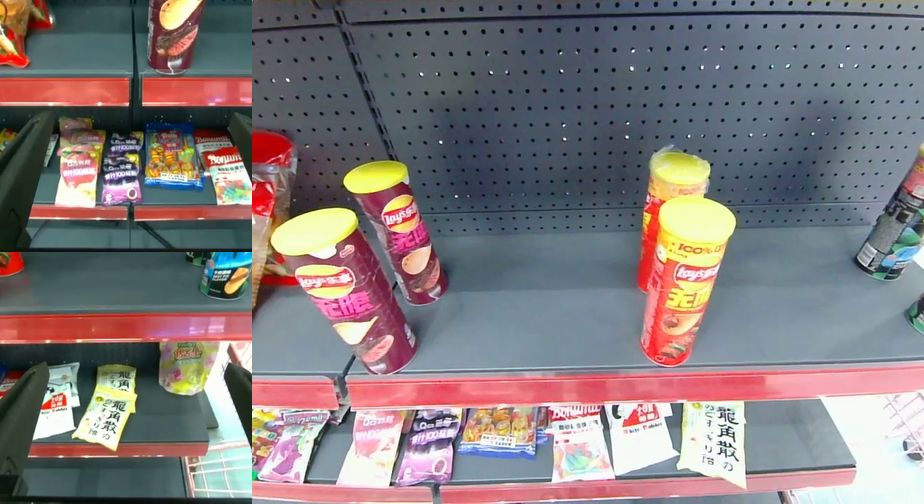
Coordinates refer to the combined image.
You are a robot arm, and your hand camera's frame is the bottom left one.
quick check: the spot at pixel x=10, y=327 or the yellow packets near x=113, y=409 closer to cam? The spot at pixel x=10, y=327
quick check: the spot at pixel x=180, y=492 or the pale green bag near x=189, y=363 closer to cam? The pale green bag near x=189, y=363
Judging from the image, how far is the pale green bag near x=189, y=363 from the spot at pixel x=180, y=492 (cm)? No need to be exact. 55 cm
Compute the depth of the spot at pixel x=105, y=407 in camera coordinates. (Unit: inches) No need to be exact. 27 in
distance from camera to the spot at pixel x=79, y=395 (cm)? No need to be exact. 74 cm
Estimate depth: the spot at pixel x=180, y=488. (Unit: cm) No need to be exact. 94 cm
